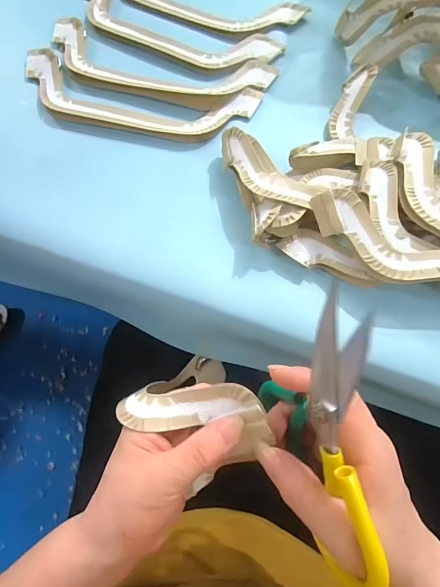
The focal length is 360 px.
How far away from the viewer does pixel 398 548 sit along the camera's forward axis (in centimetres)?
18.4

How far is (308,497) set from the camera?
0.19 m

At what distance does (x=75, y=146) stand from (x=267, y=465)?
365 millimetres

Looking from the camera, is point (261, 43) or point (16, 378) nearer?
point (261, 43)

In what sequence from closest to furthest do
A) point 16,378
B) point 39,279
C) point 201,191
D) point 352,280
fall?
point 352,280
point 201,191
point 39,279
point 16,378

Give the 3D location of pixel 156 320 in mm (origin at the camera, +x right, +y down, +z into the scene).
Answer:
(-70, 30, 396)

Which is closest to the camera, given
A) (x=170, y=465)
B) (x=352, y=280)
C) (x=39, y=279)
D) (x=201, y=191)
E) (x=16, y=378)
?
(x=170, y=465)

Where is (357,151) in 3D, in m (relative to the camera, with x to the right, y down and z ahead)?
(0.138, -0.142, 0.361)

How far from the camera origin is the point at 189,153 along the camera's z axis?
0.38 m

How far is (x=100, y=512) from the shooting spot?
8.23 inches

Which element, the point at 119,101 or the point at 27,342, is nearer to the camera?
the point at 119,101

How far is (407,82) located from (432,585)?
46.2 cm

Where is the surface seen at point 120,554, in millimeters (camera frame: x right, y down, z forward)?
(-57, 149, 206)

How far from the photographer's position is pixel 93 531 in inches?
8.16

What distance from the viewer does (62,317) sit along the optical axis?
3.490 ft

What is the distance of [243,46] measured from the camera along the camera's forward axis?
421 millimetres

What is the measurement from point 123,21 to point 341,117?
293 mm

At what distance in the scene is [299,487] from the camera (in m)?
0.20

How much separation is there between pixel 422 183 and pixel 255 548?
358 mm

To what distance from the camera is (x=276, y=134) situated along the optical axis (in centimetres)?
38.8

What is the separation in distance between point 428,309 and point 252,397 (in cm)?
19.6

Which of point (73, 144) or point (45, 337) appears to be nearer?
point (73, 144)

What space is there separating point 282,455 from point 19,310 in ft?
3.45
